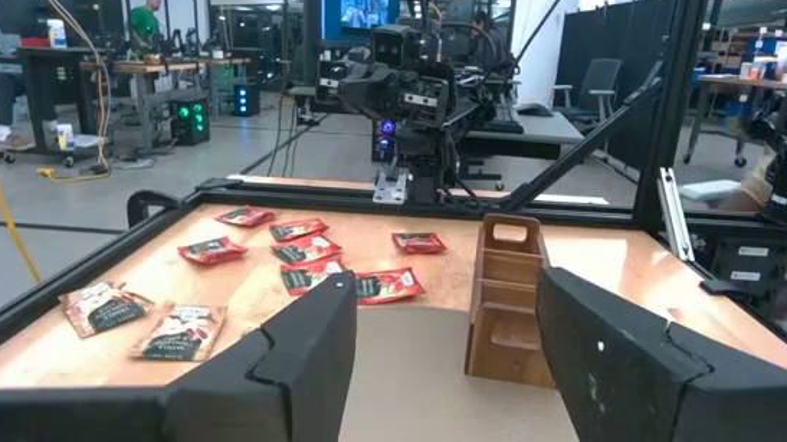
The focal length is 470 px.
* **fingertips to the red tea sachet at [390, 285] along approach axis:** 14in
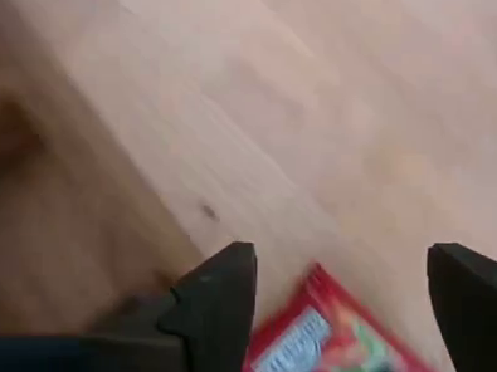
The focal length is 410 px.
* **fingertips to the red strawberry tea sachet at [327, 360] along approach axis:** 1in
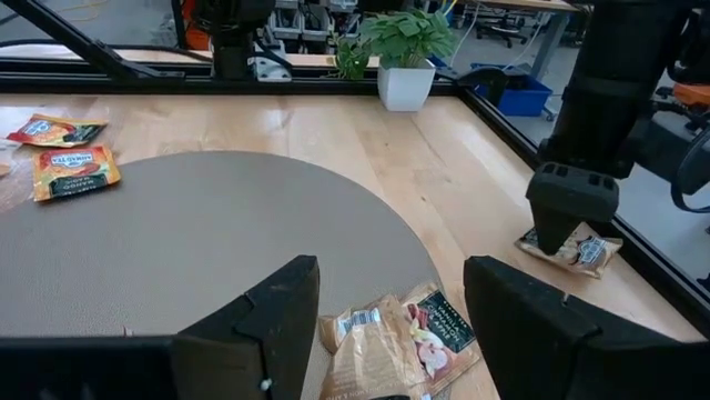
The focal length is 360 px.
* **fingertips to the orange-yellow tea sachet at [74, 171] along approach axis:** 9in
